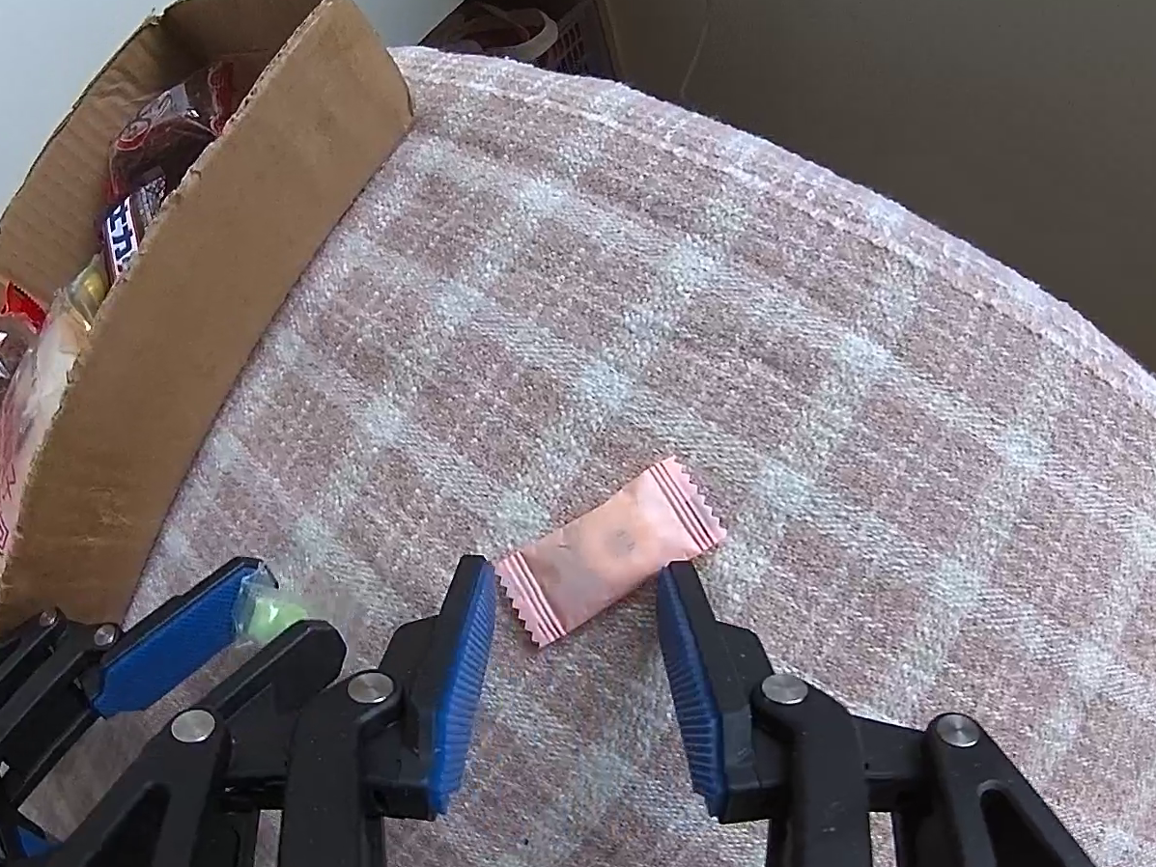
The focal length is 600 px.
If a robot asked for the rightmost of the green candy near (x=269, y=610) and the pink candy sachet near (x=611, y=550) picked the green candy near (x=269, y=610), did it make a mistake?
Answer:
yes
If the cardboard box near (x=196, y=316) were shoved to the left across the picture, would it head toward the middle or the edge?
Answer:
the edge
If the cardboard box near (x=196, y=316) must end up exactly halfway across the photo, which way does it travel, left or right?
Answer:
right
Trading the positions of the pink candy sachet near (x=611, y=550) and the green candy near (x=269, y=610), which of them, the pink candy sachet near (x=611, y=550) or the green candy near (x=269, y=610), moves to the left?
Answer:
the pink candy sachet
